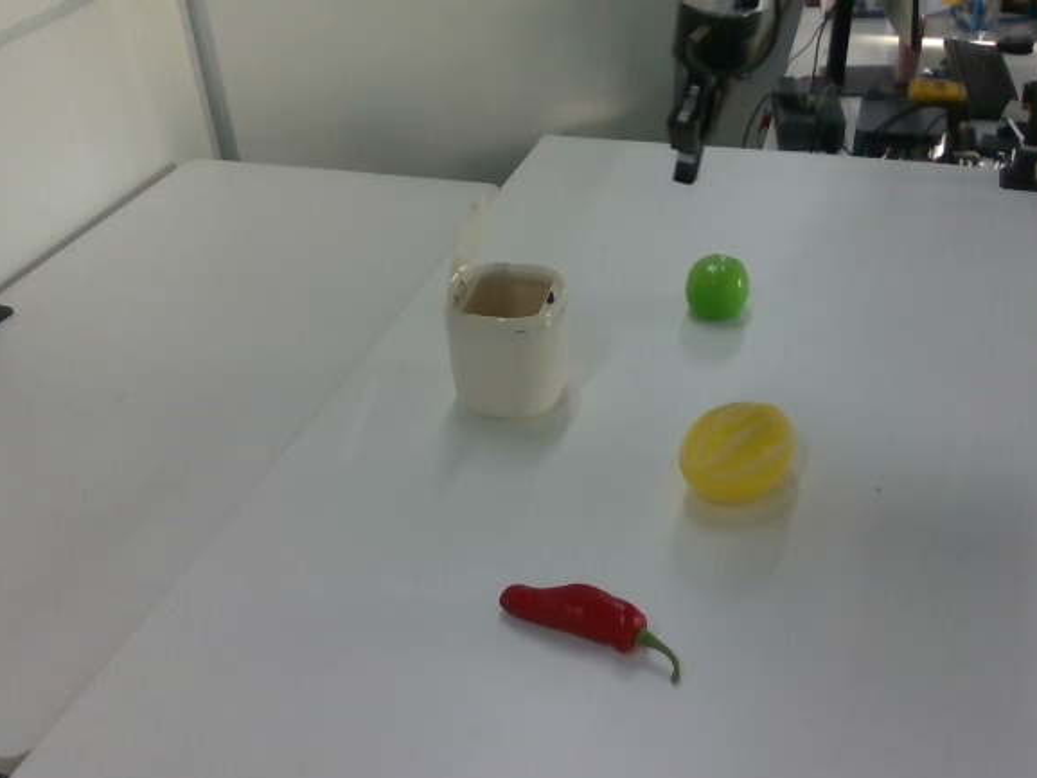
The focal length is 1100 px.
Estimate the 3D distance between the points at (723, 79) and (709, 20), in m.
0.070
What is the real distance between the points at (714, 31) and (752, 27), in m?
0.036
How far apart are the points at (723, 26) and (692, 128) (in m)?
0.092
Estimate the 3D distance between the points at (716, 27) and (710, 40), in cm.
1.2
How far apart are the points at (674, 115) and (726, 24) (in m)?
0.090
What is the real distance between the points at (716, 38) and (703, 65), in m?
0.027
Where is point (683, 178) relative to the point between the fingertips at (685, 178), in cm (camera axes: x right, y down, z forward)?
-0.4, 0.3, -1.4
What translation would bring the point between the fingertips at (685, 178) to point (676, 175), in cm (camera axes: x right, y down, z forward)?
-1.2, -0.1, -1.3
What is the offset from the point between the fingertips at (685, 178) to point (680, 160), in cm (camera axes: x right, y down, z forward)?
-1.0, -1.2, -2.5
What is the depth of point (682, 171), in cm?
110.1
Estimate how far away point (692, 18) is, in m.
0.985
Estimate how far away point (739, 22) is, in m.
0.986
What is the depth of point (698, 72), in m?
1.006
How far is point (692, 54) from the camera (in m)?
1.000
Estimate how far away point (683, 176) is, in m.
1.101
